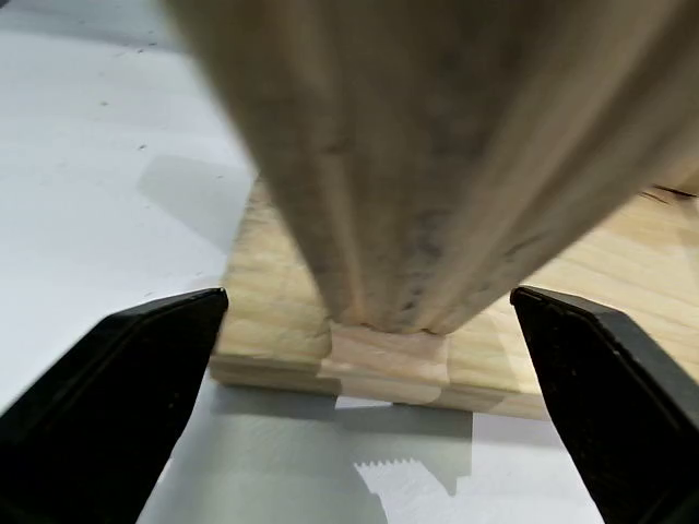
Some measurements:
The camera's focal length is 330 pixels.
the spot at column 666, row 197 camera range ... 20.2 cm
the spot at column 146, row 271 depth value ... 13.1 cm
the spot at column 627, row 96 depth from viewpoint ... 3.9 cm
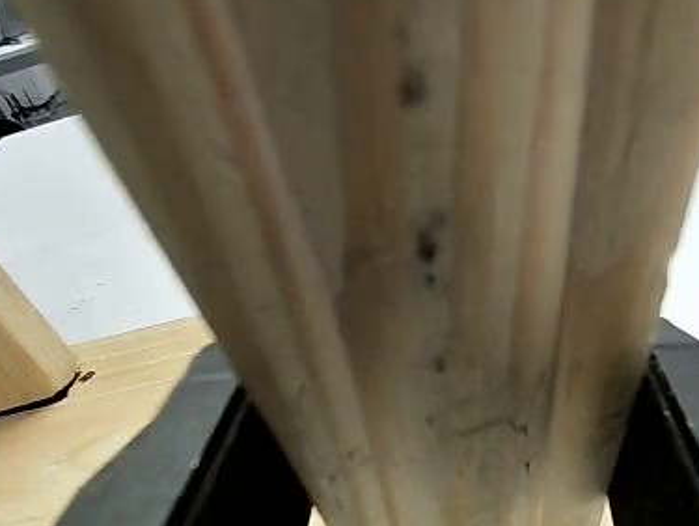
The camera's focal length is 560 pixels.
the spot at column 384, row 463 camera range ... 6.7 cm
the spot at column 217, row 194 depth value ... 4.7 cm
the spot at column 563, row 446 depth from viewpoint ... 6.6 cm
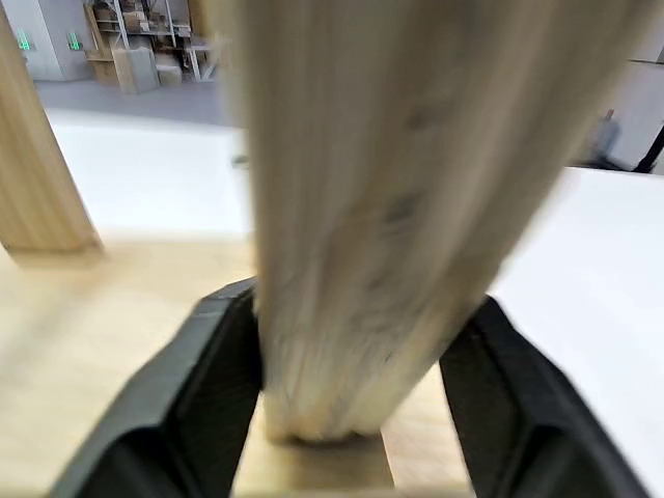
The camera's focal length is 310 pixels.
the spot at column 351, row 103 camera range ... 3.7 cm
the spot at column 73, row 277 depth value ... 17.0 cm
the spot at column 371, row 372 depth from viewpoint ... 7.4 cm
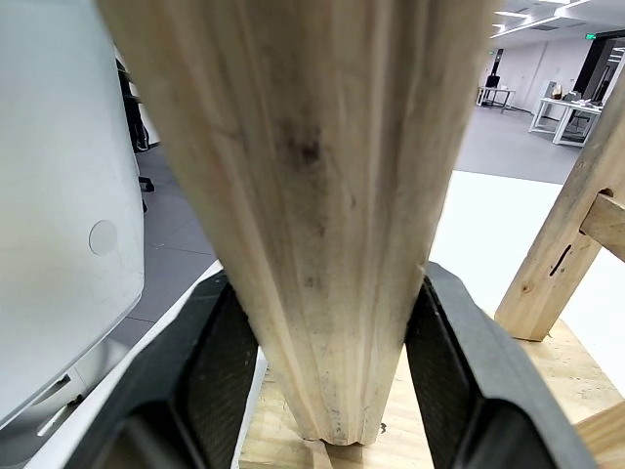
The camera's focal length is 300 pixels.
the spot at column 305, row 449 camera range ... 14.5 cm
the spot at column 579, row 219 depth value ... 18.7 cm
the spot at column 336, row 400 depth from viewpoint ... 10.0 cm
